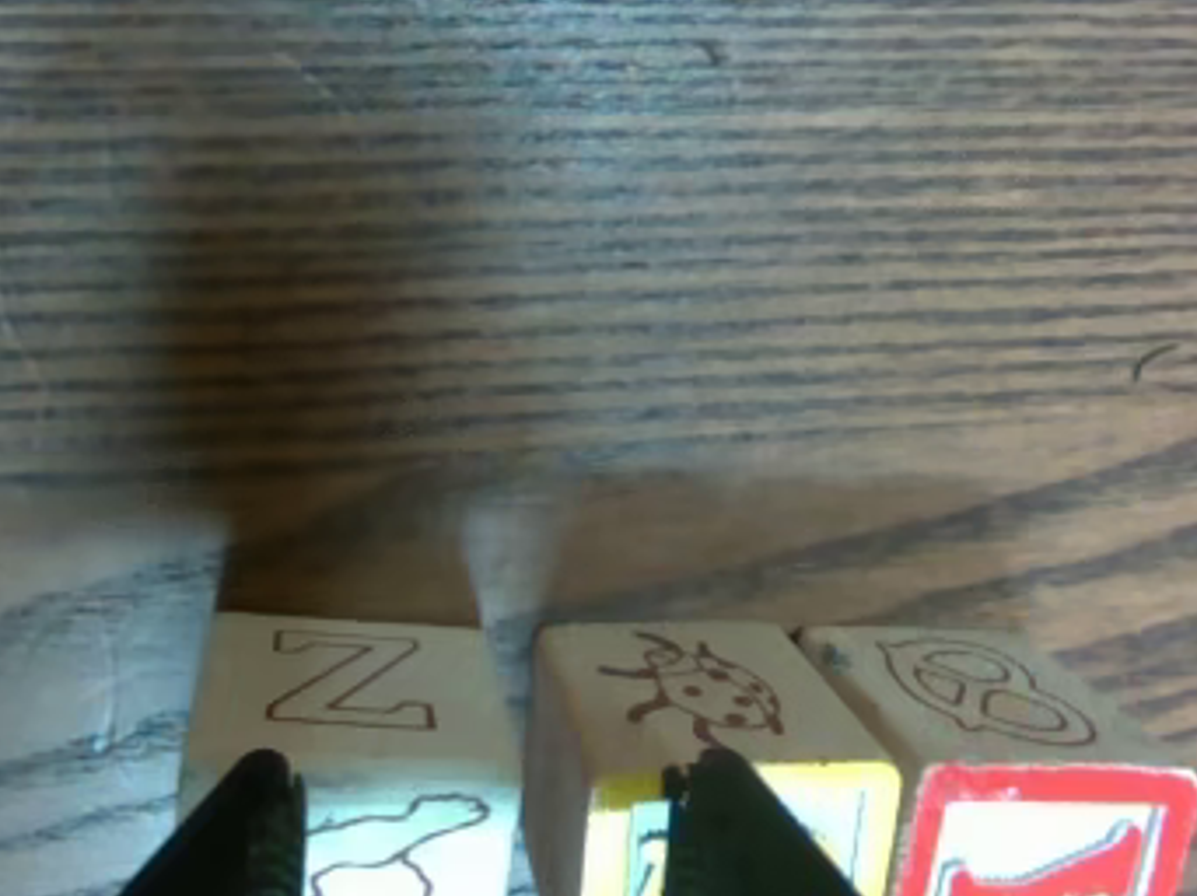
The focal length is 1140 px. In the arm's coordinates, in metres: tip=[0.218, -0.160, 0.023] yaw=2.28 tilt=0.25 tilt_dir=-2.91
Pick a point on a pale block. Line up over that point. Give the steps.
Pale block: pixel (365, 694)
Going straight down, the gripper lands at: (453, 771)
Gap right in the image ≈ -0.008 m
Gap up in the image ≈ 0.002 m
Image right, in the arm's axes = (cos(yaw), sin(yaw)) = (cos(2.28), sin(2.28)) = (-0.651, 0.759)
Image up, in the arm's axes = (-sin(yaw), cos(yaw)) = (-0.759, -0.651)
Move = gap right × image right + gap up × image up = -0.008 × (-0.651, 0.759) + 0.002 × (-0.759, -0.651) = (0.004, -0.007) m
Target = tip + move = (0.218, -0.160) + (0.004, -0.007) = (0.222, -0.167) m
Length of the move = √(0.004² + (-0.007)²) = 0.008 m
Already lined up (within 0.02 m)? 0.008 < 0.02, so yes
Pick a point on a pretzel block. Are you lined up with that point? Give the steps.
Pretzel block: pixel (1055, 799)
Going straight down, the gripper lands at: (453, 771)
Gap right in the image ≈ 0.057 m
Gap up in the image ≈ -0.006 m
Image right, in the arm's axes = (cos(yaw), sin(yaw)) = (cos(2.28), sin(2.28)) = (-0.651, 0.759)
Image up, in the arm's axes = (-sin(yaw), cos(yaw)) = (-0.759, -0.651)
Move = gap right × image right + gap up × image up = 0.057 × (-0.651, 0.759) + (-0.006) × (-0.759, -0.651) = (-0.033, 0.047) m
Target = tip + move = (0.218, -0.160) + (-0.033, 0.047) = (0.185, -0.113) m
Length of the move = √((-0.033)² + 0.047²) = 0.057 m
Lined up (within 0.02 m)? 0.057 ≥ 0.02, so no
